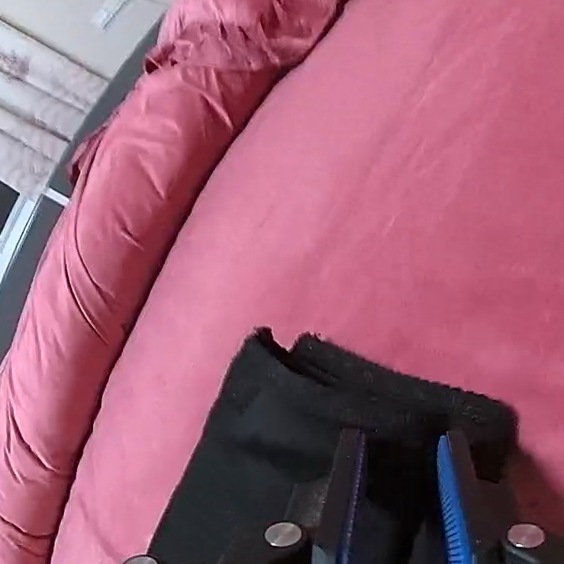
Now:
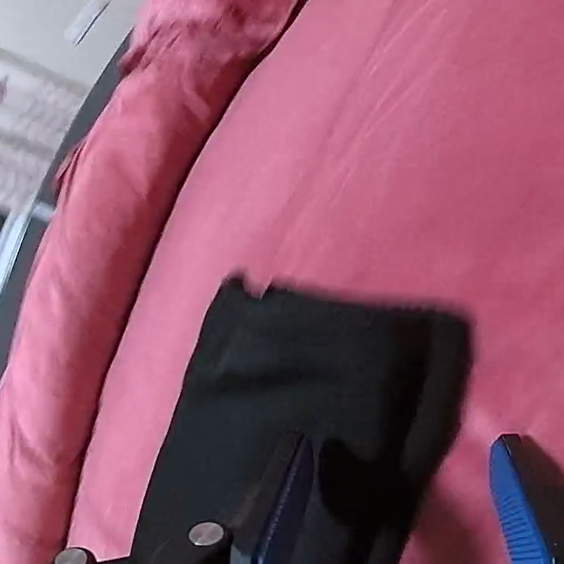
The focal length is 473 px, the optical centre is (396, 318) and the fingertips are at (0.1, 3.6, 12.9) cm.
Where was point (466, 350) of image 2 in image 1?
[517, 444]
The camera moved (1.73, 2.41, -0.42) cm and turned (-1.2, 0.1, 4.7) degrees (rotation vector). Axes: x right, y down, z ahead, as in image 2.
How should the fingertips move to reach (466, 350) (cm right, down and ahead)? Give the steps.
In image 1: (517, 444)
Lens distortion: small
Without the rotation = (517, 444) rotated by (1.2, -0.1, -4.7) degrees = (525, 423)
Parallax in y = 423 − 350 = 73 px
Pixels from centre = 423 − 318 = 105 px
Depth = (focal length × move down − pixels from centre × move ahead) ÷ parallax = (473 × 2.41 − 105 × (-0.42)) ÷ 73 = (1139.93 − (-44.1)) ÷ 73 = 1184.03 ÷ 73 = 16.2 cm
Right of the camera = (x − centre x) × depth ÷ focal length = (466 − 396) × 16.2 ÷ 473 = 2.4 cm
Down from the camera = (y − centre y) × depth ÷ focal length = (350 − 318) × 16.2 ÷ 473 = 1.1 cm
Offset = (right, down, depth) − fingertips = (2.4, 1.1, 16.2) − (0.1, 3.6, 12.9) = (2.3, -2.5, 3.3) cm
Between the fingers? no
